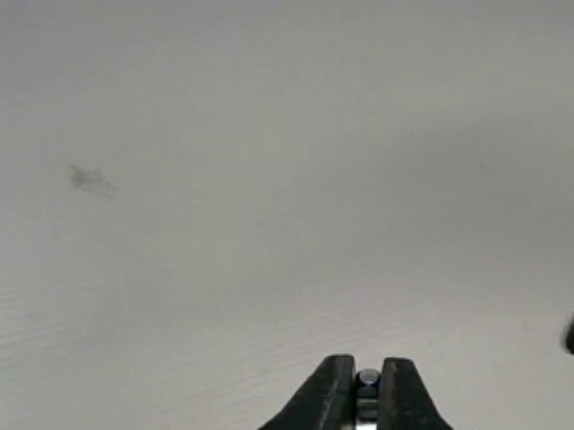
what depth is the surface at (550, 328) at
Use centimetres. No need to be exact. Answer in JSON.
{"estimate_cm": 45}
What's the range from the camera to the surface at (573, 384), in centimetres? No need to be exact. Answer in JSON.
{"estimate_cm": 44}
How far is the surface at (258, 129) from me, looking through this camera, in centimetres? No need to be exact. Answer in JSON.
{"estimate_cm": 44}
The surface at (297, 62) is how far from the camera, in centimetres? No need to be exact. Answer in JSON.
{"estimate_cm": 46}
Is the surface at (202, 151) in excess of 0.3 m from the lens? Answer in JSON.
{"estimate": true}
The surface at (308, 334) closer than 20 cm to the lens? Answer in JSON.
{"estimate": false}
